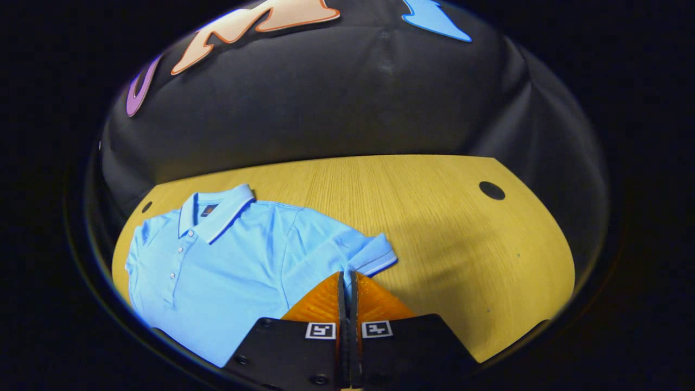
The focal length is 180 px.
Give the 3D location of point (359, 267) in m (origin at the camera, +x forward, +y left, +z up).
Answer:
(0.139, -0.009, -0.066)

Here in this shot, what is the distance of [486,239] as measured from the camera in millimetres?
143

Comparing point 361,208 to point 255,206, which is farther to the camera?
point 255,206

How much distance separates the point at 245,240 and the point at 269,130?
0.229 metres

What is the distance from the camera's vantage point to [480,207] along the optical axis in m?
0.180

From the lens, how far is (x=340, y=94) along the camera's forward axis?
247 mm

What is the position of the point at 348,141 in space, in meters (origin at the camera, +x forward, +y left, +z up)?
(0.313, 0.000, 0.126)

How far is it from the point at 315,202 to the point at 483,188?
25.5 cm

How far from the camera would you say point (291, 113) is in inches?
10.37

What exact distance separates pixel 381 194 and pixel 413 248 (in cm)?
9.1

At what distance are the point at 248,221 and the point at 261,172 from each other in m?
0.134

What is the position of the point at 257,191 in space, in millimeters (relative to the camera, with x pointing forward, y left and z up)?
(255, 148, 16)

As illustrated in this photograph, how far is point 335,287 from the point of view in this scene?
0.110 m

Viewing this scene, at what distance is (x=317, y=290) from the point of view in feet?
0.343

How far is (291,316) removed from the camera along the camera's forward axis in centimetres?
7.1

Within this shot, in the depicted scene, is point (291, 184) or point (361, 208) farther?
point (291, 184)

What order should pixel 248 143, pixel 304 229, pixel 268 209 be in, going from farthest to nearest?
pixel 248 143, pixel 268 209, pixel 304 229

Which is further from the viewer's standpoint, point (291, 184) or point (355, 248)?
point (291, 184)

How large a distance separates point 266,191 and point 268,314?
200 mm

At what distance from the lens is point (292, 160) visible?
33.2 centimetres

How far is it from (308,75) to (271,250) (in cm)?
30.6

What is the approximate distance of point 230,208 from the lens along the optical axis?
21.5cm

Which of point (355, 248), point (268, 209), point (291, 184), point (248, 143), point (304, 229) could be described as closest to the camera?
point (355, 248)
